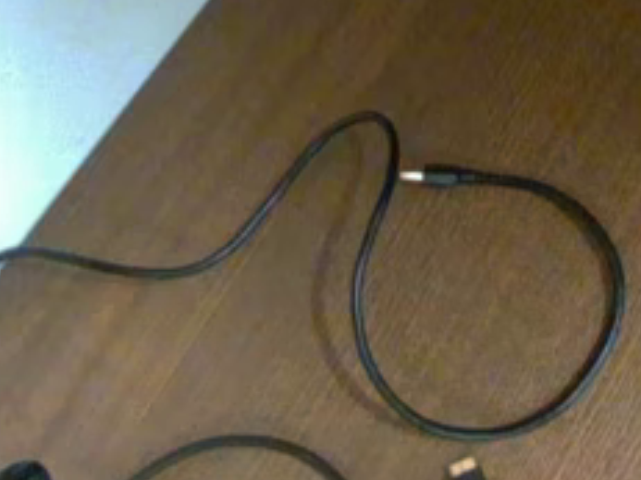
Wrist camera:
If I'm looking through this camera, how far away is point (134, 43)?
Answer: Looks like 596 mm.
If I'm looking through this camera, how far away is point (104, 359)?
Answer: Looks like 536 mm.
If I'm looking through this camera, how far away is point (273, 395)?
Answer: Looks like 486 mm.
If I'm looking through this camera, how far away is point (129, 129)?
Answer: Looks like 605 mm.
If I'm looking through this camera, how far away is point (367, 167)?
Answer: Looks like 523 mm.
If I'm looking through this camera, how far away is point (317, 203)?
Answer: Looks like 526 mm.
